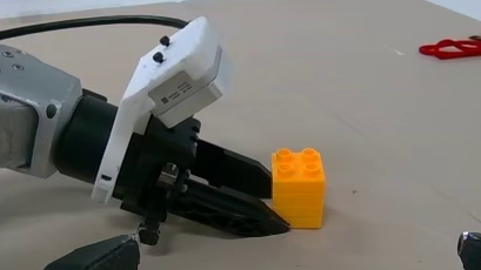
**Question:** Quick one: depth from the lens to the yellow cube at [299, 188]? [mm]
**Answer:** Around 275 mm.

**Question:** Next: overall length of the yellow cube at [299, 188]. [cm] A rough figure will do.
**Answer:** 5 cm, roughly.

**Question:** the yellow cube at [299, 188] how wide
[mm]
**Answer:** Around 32 mm, I'd say.

